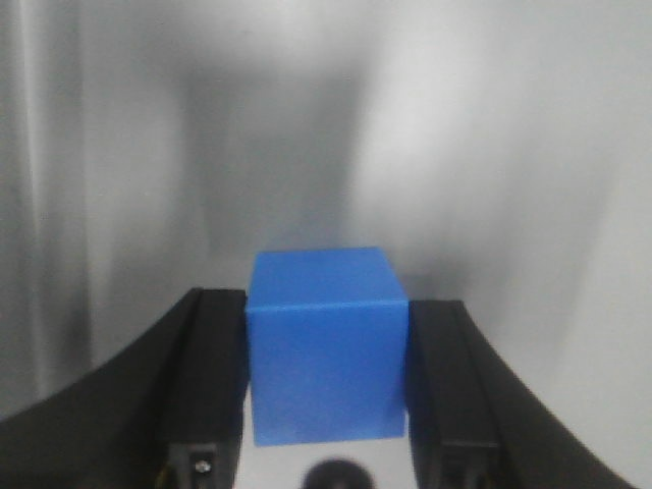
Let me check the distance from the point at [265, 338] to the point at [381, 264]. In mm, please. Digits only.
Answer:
38
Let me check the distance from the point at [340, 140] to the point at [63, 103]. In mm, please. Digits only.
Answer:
68
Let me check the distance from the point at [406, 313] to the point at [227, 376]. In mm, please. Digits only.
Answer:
42
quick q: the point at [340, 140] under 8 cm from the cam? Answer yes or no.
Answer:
No.
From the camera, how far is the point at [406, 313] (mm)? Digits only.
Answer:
110
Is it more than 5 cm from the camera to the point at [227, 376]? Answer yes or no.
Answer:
Yes.
